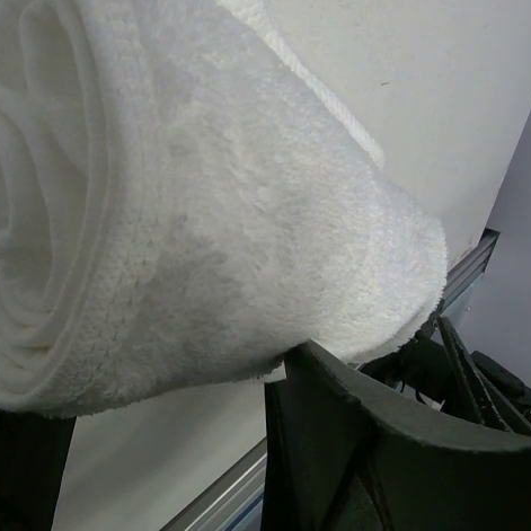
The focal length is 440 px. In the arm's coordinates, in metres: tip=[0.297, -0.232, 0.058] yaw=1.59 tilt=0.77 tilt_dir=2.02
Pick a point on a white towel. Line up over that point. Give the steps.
White towel: at (178, 214)
Where the gripper would land: (108, 276)
Error right in the picture ~ -0.021 m, ignoring height (the point only appears right of the landing spot because of the viewpoint)
Error up in the picture ~ 0.060 m
Picture right, in the arm's axes = (cos(yaw), sin(yaw)) = (cos(1.59), sin(1.59)) = (-0.019, 1.000)
Picture up, in the arm's axes = (-sin(yaw), cos(yaw)) = (-1.000, -0.019)
Move = error right * picture right + error up * picture up = -0.021 * (-0.019, 1.000) + 0.060 * (-1.000, -0.019) = (-0.060, -0.022) m
New position = tip + move = (0.297, -0.232) + (-0.060, -0.022) = (0.237, -0.254) m
Distance to move = sqrt((-0.060)**2 + (-0.022)**2) = 0.064 m
Lined up before the move (within 0.02 m)? 0.064 >= 0.02, so no
